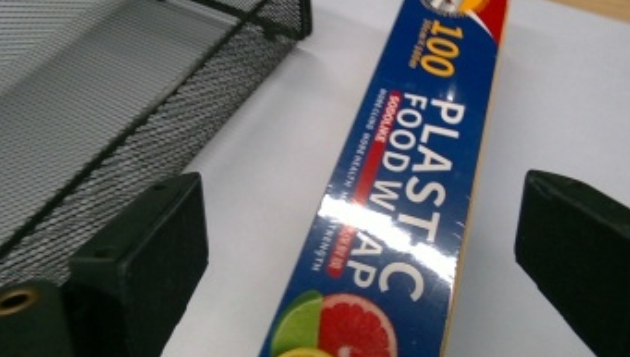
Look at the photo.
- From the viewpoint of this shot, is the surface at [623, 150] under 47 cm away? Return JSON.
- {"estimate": true}
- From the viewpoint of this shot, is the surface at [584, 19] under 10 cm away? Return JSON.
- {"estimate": false}
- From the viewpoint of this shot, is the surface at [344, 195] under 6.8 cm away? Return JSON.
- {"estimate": false}
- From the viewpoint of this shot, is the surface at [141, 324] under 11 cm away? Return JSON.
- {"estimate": true}
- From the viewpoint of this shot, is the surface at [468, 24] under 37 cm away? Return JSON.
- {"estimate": true}
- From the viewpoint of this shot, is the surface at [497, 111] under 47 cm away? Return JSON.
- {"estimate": true}
